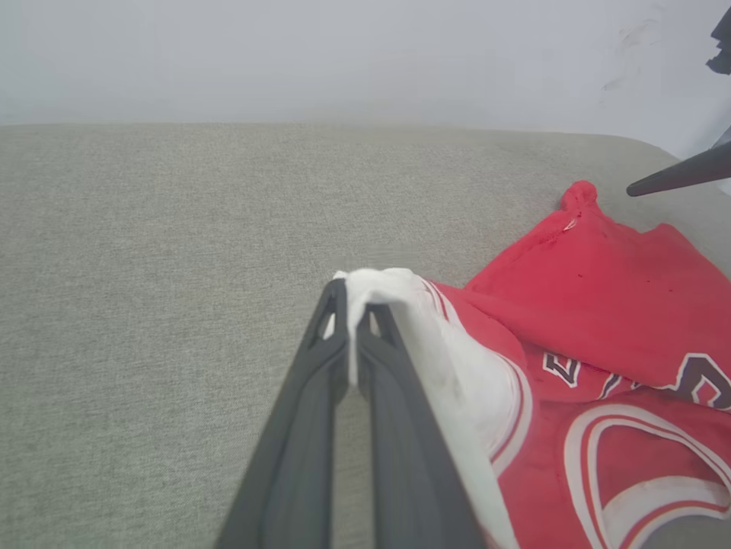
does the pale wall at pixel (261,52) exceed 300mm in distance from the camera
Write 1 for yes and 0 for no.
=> 1
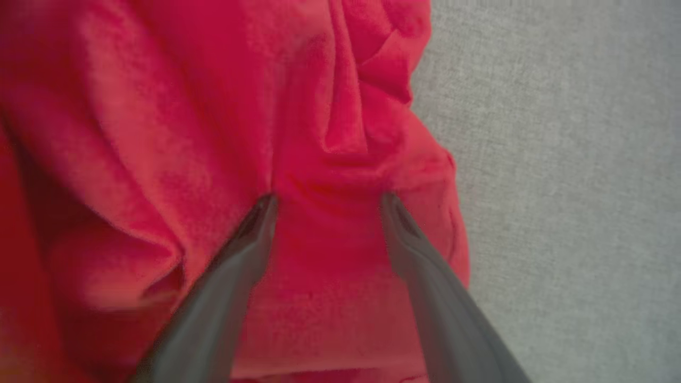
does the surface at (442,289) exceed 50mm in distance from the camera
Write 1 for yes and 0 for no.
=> 1
